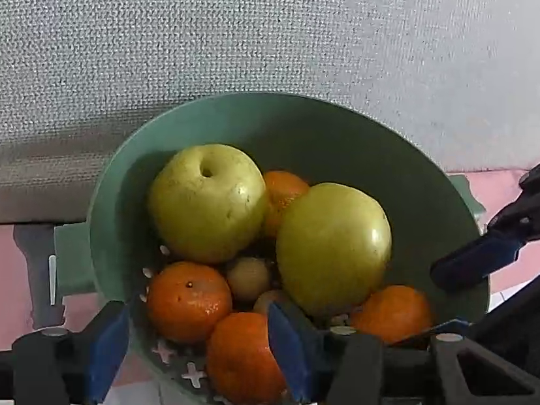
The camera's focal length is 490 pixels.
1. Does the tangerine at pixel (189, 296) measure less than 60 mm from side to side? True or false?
True
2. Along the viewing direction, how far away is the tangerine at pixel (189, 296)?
It's 23.5 cm away.
